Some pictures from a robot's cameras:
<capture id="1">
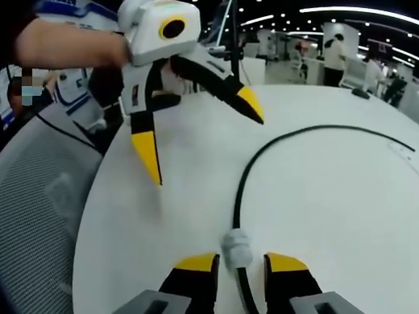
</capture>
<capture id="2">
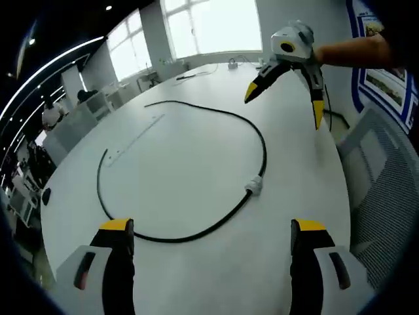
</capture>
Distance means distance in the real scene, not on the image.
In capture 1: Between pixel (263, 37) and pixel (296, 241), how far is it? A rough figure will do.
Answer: about 6328 millimetres
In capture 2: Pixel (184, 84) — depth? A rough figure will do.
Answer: about 859 millimetres
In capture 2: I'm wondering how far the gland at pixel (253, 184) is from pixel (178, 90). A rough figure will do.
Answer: about 754 millimetres
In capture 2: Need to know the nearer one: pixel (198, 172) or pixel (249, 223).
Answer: pixel (249, 223)
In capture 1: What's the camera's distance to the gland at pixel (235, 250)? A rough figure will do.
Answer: about 120 millimetres
